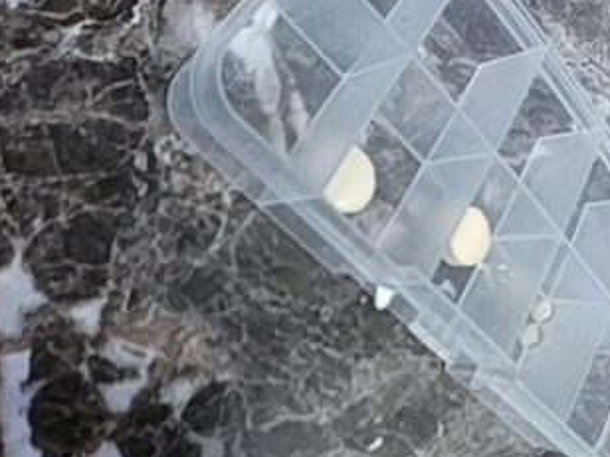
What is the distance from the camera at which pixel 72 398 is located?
9.8cm

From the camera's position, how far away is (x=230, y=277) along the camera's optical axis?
11.4 centimetres

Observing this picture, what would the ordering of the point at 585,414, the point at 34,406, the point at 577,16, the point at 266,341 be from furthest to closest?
the point at 577,16, the point at 585,414, the point at 266,341, the point at 34,406

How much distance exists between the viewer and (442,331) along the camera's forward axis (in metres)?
0.12

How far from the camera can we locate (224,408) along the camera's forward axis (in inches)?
4.40

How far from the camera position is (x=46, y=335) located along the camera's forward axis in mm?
97

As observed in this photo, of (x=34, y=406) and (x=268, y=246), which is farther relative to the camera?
(x=268, y=246)

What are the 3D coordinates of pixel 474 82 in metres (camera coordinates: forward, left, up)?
(0.145, -0.037, 0.033)

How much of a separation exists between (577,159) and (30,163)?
127 millimetres

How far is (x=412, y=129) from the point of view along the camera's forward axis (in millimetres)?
134

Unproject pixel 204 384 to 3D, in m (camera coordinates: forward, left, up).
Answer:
(0.110, 0.017, -0.026)

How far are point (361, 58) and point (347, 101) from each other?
1.1 cm

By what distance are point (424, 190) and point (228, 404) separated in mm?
56

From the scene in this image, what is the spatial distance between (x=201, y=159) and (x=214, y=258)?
1.6 cm

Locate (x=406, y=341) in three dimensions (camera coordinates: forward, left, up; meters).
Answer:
(0.133, -0.020, -0.022)

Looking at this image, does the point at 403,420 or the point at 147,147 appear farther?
the point at 403,420

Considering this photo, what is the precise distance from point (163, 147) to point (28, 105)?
23 millimetres

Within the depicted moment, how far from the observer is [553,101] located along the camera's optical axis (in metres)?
0.16

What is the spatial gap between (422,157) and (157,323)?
6.2 centimetres

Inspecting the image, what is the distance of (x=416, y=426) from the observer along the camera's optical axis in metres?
0.13

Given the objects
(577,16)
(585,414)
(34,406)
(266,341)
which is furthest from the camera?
(577,16)

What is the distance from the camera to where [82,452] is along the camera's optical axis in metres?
0.10

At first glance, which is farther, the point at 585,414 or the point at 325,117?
the point at 585,414
